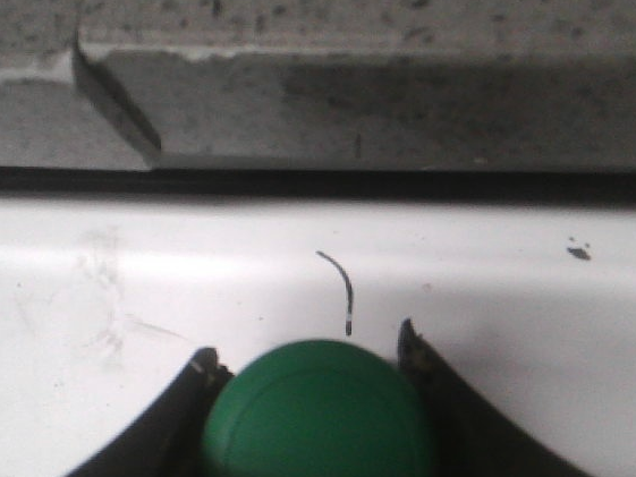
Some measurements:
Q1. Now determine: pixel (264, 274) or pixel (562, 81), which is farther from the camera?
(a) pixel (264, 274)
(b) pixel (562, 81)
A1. a

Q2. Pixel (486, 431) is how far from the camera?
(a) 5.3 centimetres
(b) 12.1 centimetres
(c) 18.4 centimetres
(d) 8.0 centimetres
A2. d

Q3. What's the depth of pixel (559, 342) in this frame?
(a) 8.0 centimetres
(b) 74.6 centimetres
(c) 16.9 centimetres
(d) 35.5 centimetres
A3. c

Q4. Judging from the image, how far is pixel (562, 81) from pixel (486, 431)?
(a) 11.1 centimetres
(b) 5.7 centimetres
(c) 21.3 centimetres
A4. b

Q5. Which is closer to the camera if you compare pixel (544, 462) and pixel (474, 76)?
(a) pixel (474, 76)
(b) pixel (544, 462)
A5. b

